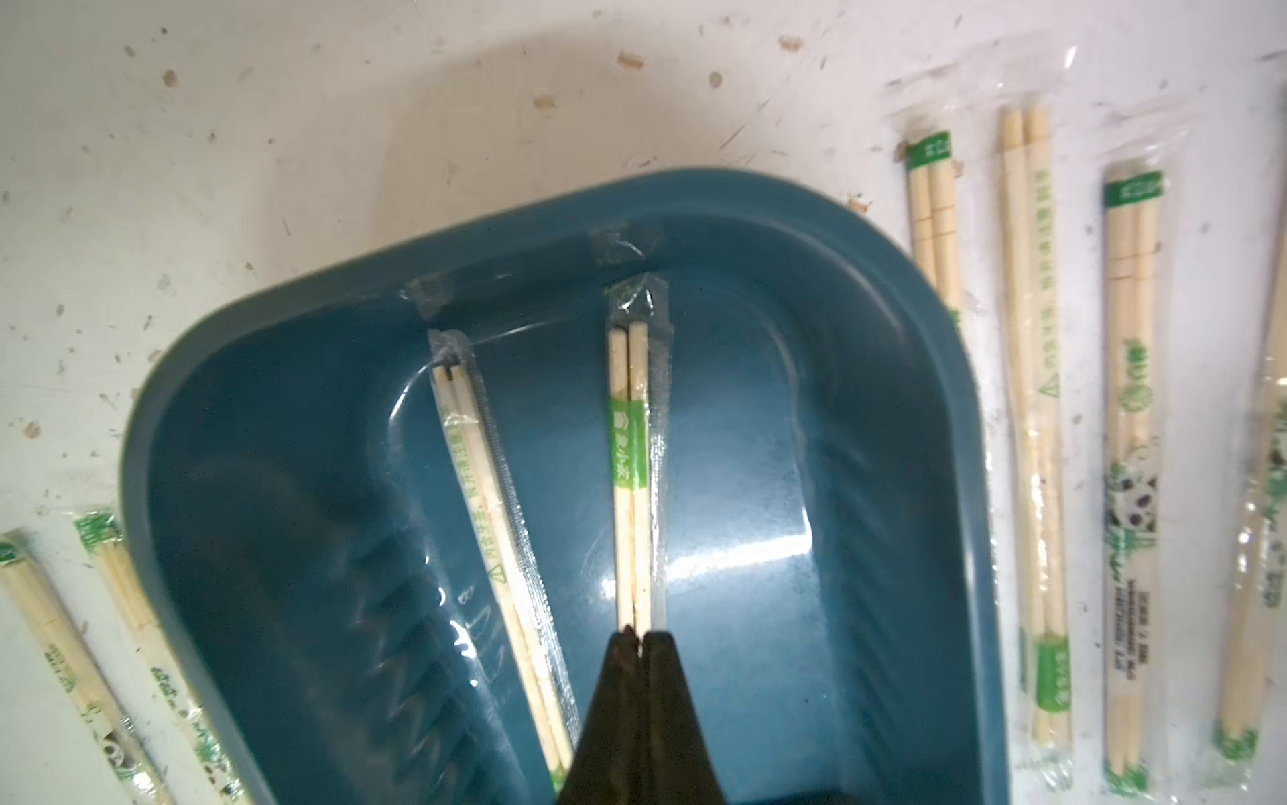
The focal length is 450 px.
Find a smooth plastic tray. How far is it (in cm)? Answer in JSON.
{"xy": [301, 538], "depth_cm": 11.8}
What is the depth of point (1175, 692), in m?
0.157
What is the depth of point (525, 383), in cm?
14.1
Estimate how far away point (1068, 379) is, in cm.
13.2
